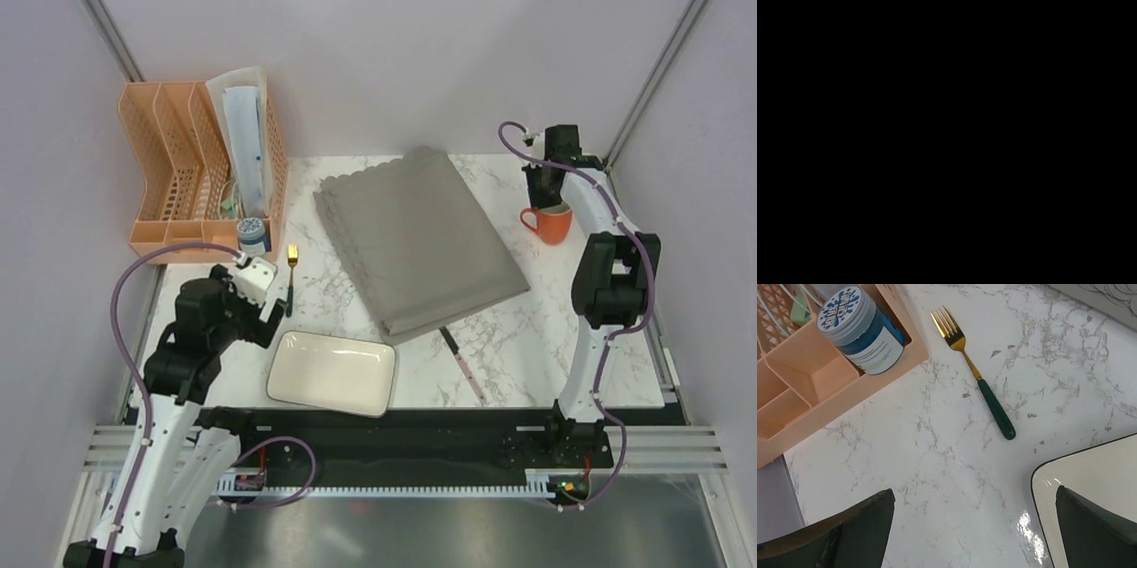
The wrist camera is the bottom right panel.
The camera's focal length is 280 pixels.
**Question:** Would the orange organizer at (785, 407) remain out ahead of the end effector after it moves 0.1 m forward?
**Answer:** Yes.

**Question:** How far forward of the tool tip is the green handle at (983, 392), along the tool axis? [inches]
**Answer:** Approx. 7.6 in.

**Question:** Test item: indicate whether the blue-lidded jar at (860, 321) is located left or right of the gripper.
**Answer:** Left.

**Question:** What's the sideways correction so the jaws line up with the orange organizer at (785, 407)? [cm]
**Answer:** 25.6 cm left.

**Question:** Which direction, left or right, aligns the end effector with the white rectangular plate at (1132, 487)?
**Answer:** Right.

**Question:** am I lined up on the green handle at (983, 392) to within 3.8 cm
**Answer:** No.

